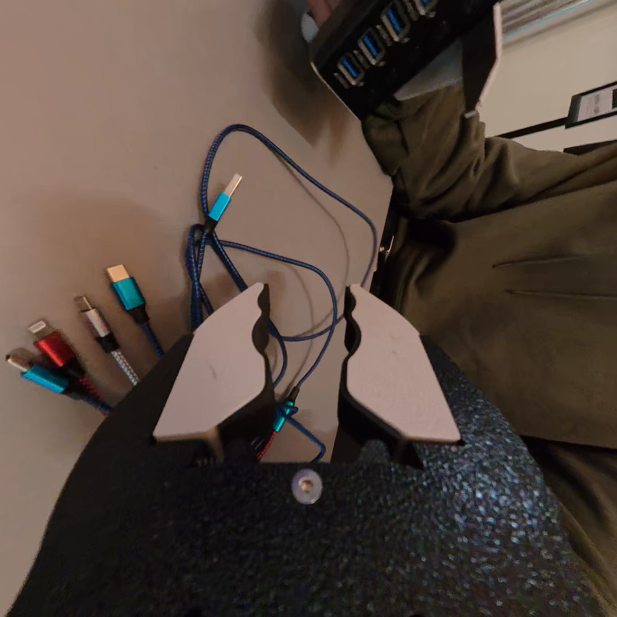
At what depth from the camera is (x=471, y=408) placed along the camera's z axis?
6.7cm

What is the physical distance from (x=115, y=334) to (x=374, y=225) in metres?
0.300

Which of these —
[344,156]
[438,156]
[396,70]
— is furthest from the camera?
[438,156]

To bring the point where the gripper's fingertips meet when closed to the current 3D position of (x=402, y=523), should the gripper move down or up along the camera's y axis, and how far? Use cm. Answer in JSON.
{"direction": "down", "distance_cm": 4.7}

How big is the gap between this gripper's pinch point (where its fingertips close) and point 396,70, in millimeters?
135

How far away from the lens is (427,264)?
0.395m

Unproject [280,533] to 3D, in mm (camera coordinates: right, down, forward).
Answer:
(-5, 37, 43)

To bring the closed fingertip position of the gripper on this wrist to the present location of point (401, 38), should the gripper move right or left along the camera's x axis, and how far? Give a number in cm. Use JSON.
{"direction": "right", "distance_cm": 4.8}

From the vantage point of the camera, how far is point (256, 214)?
190 mm

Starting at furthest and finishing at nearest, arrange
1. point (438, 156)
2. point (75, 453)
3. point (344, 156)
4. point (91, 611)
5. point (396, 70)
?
point (438, 156), point (344, 156), point (396, 70), point (75, 453), point (91, 611)

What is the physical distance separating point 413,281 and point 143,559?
16.22 inches

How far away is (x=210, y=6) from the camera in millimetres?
148

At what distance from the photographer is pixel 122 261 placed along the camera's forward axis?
131 mm

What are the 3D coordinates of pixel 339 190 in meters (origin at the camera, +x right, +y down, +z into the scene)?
(0.032, -0.122, 0.266)

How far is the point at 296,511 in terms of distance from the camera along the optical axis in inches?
1.80

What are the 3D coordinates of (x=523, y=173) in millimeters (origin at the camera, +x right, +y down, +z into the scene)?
(302, -189, 362)

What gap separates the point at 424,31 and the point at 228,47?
113 millimetres

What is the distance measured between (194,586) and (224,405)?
3.4cm

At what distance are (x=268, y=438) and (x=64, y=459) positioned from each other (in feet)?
0.406

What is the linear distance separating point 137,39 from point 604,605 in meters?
0.583

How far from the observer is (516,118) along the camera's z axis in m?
2.470

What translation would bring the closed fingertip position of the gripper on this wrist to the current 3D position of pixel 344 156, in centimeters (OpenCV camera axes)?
(3.8, -14.5, 12.2)

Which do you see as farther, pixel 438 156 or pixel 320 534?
pixel 438 156

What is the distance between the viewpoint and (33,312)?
10.9 centimetres

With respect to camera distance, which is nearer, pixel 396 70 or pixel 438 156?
pixel 396 70

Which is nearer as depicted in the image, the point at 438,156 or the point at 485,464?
the point at 485,464

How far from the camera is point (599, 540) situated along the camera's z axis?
270 millimetres
